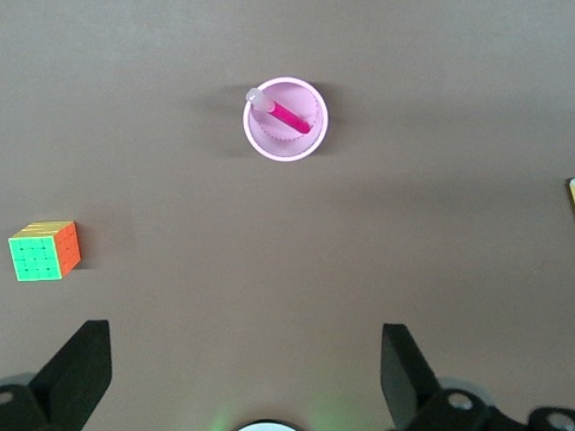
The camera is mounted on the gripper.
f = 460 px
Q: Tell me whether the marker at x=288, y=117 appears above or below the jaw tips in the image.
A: above
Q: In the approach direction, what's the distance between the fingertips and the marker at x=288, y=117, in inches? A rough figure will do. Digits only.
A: 15
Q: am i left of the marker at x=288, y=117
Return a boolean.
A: true
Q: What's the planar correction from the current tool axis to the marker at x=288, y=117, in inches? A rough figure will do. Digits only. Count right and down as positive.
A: [1, -4]
